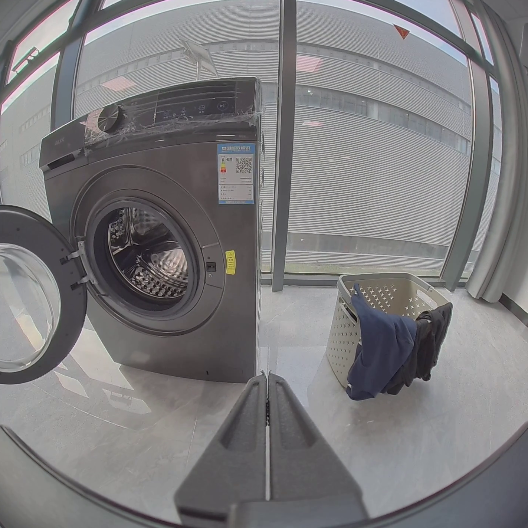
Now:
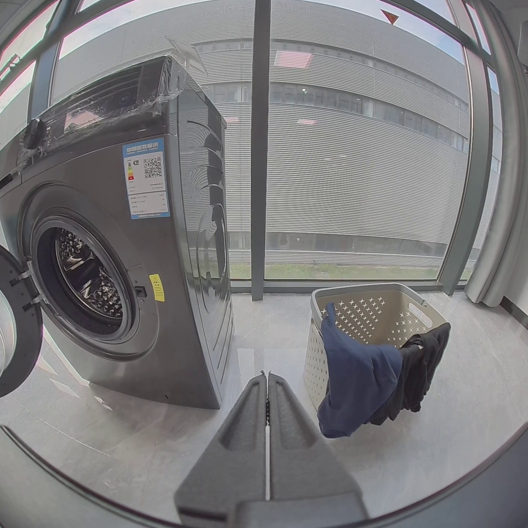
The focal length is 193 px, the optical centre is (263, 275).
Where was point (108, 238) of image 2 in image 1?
[188, 219]
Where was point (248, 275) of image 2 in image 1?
[268, 269]
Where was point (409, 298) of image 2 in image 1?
[417, 285]
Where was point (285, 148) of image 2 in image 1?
[306, 153]
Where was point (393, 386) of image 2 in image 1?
[410, 348]
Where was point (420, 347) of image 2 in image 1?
[429, 321]
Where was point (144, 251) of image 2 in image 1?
[224, 231]
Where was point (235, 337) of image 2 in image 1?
[261, 322]
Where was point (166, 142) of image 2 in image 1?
[256, 147]
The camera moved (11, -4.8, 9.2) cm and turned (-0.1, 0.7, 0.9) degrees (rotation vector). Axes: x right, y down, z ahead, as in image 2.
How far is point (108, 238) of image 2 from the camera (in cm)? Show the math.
In image 1: (188, 219)
Lens distortion: too large to triangulate
Depth ≈ 27.5 cm
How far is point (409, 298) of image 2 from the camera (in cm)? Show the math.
In image 1: (417, 285)
Lens distortion: too large to triangulate
Depth ≈ 55.4 cm
